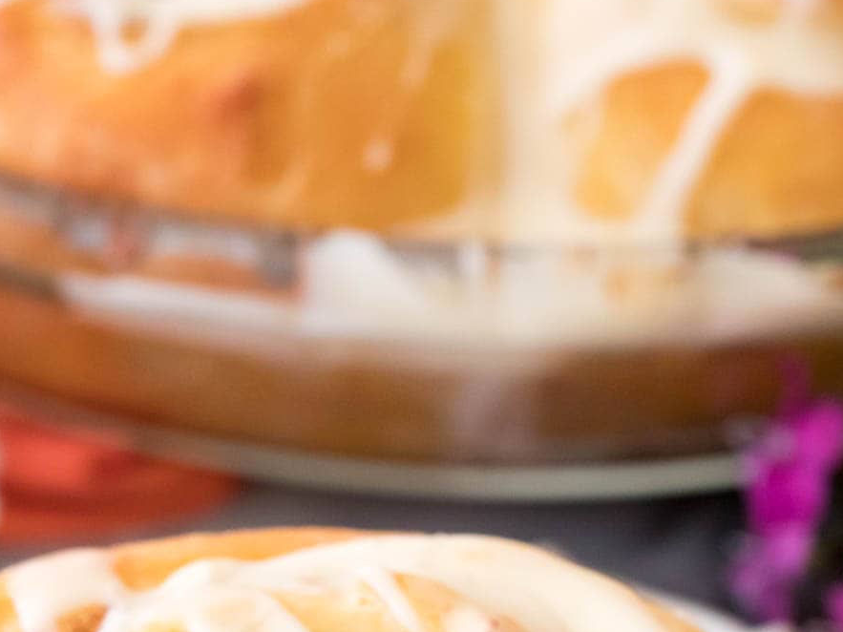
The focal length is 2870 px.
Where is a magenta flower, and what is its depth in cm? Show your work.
Location: (787, 504)
Endpoints: (755, 618), (817, 401)
Apparent span = √((817 − 755)² + (618 − 401)²) = 226 px
Physical span ≈ 2.8 cm
Depth = focal length × physical span ÷ apparent span = 2870 × 2.8 ÷ 226 = 35.6 cm
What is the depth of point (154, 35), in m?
0.353
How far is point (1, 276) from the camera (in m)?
0.360
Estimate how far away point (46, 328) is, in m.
0.368
